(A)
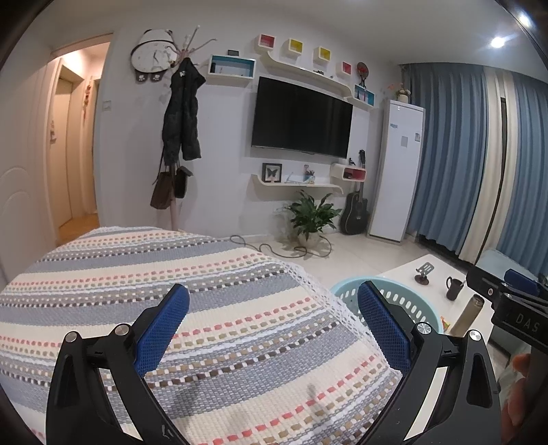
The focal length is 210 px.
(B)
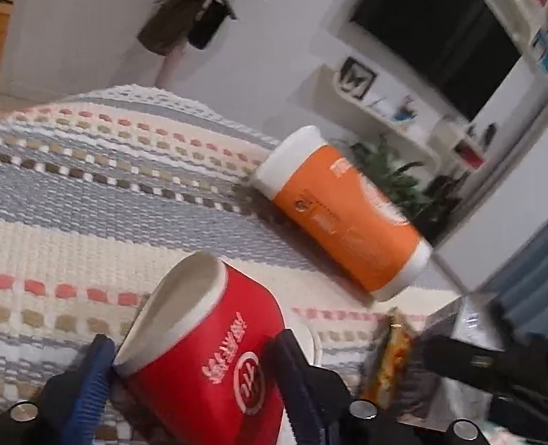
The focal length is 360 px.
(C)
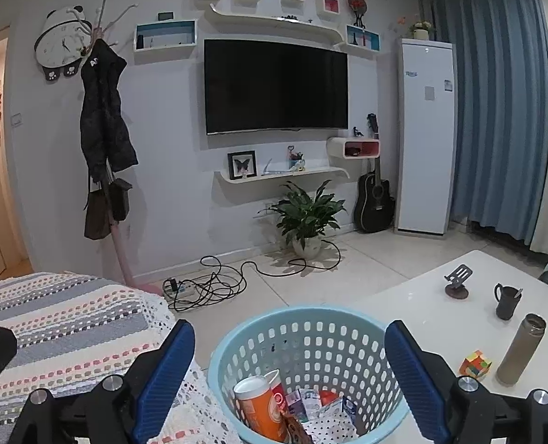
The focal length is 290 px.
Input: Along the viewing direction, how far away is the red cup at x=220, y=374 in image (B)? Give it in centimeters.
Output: About 10 centimeters.
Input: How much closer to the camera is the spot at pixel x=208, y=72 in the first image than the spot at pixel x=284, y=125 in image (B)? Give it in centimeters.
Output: 57 centimeters.
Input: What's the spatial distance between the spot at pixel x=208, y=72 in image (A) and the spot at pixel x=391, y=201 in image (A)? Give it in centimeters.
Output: About 228 centimeters.
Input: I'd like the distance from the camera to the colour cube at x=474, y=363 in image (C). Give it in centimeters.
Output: About 48 centimeters.
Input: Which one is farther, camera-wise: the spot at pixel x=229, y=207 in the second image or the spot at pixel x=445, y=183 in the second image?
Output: The spot at pixel x=445, y=183 in the second image.
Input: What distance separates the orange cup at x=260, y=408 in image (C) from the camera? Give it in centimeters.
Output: About 33 centimeters.
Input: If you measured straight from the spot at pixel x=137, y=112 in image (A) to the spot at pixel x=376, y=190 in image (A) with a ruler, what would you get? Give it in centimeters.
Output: About 256 centimeters.
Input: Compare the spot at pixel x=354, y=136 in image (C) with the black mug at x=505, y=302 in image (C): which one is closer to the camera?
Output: The black mug at x=505, y=302 in image (C).
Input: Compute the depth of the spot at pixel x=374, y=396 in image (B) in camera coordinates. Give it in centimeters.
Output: About 18 centimeters.
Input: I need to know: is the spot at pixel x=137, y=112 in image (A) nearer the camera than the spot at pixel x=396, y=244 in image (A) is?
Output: Yes.
